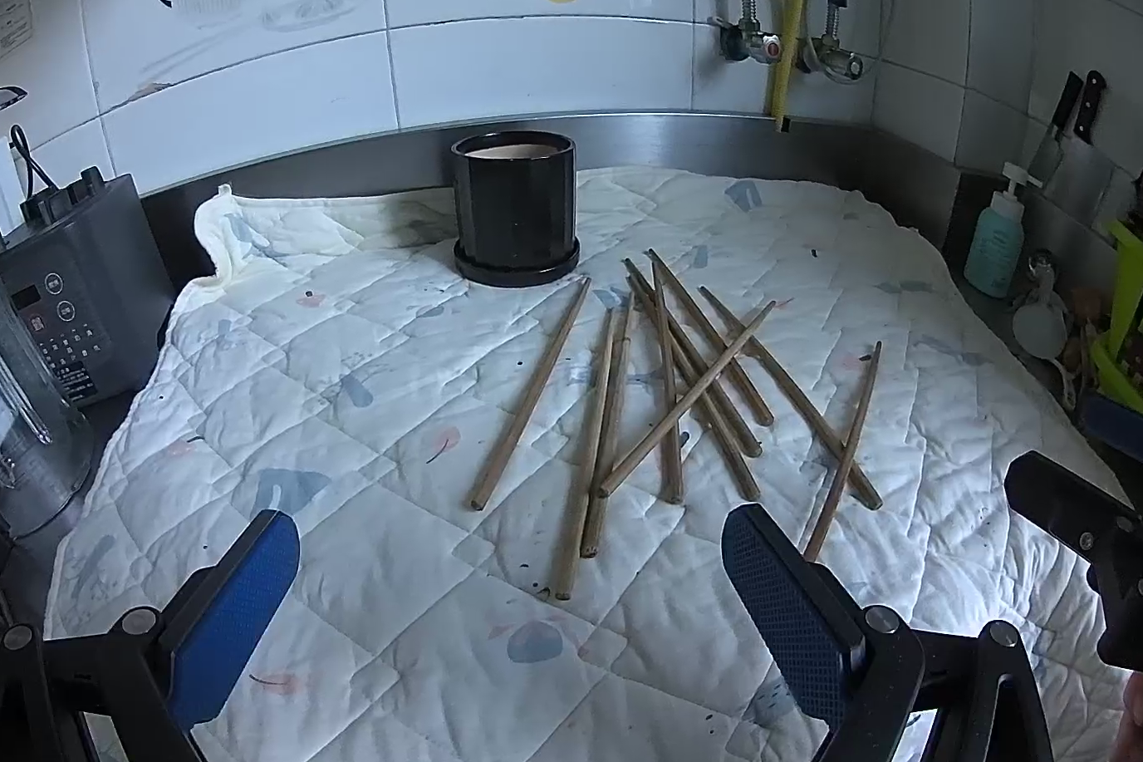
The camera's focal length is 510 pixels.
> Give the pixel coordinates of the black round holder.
(514, 205)
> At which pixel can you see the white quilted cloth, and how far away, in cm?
(384, 449), 28.7 cm
